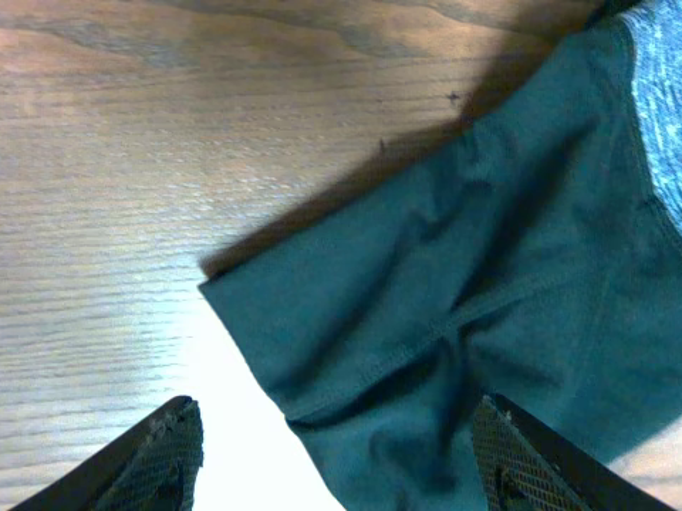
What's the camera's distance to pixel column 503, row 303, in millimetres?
Approx. 201 mm.

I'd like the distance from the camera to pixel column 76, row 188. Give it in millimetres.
Approx. 181 mm.

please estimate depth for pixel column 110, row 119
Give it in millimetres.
Approx. 179 mm.

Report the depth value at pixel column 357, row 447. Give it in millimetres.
Approx. 197 mm.

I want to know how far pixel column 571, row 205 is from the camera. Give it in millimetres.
Approx. 197 mm.

